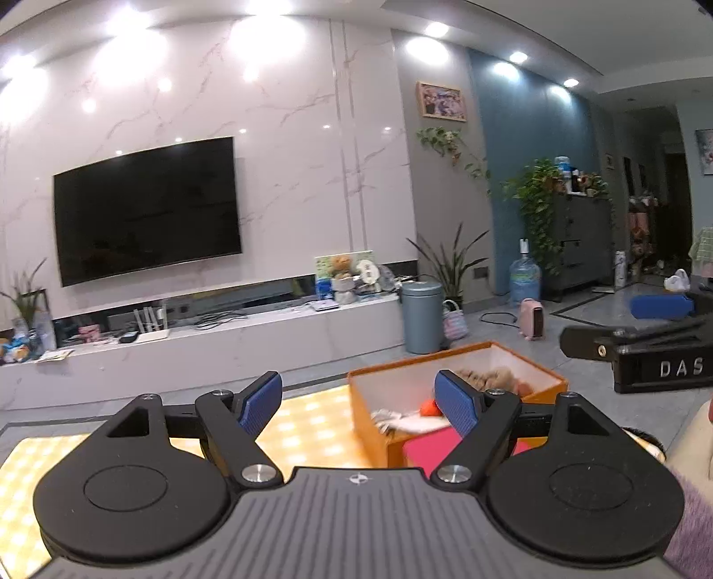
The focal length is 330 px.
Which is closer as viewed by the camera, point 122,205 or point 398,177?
point 122,205

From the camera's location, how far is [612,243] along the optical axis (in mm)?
2633

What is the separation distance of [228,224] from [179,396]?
97.5cm

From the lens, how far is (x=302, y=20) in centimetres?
166.3

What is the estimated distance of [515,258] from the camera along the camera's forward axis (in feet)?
8.33

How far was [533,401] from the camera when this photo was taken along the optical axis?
1.244ft

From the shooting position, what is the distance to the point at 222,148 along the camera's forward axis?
1610 mm

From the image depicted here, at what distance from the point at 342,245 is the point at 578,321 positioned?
171.5cm

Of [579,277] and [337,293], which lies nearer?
[337,293]

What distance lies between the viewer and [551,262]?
240.3cm

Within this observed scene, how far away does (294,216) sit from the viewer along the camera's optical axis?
1.92 m

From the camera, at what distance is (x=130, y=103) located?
4.629 ft

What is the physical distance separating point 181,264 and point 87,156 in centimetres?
96.9

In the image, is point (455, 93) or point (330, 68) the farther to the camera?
point (455, 93)

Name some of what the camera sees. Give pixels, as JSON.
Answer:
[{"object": "small orange-red ball", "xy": [429, 408]}]

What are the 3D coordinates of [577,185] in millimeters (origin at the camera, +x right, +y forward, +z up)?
(2126, 2558, 1066)

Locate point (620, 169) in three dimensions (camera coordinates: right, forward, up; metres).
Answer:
(3.396, 3.046, 1.641)

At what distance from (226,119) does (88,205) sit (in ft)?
3.16
